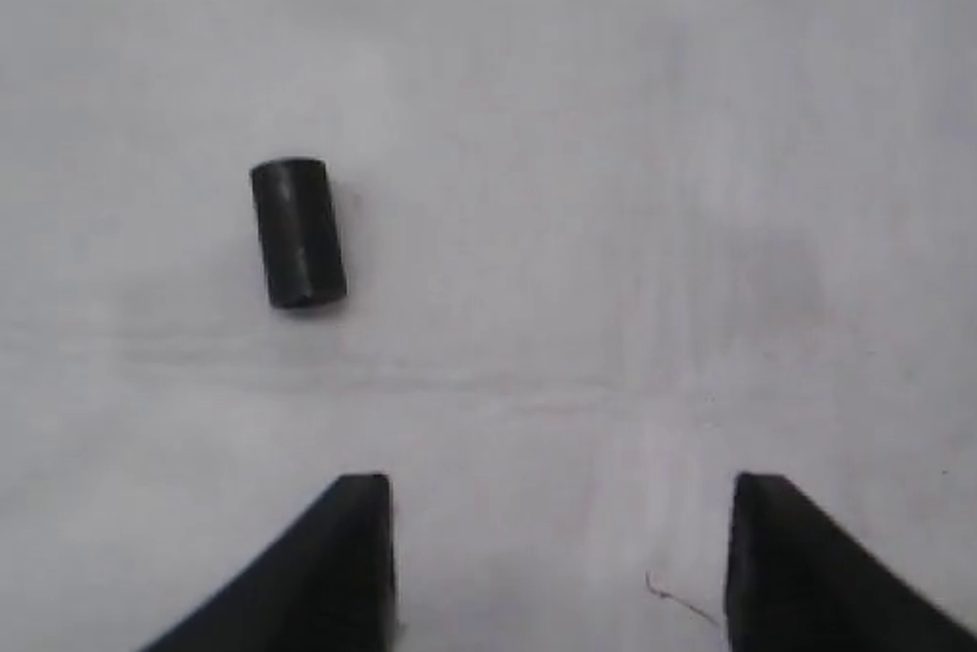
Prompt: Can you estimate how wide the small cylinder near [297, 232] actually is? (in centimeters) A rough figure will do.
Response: ~2cm

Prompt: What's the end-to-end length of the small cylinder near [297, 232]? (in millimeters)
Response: ~36mm

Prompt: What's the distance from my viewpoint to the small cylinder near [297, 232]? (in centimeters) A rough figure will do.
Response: ~23cm

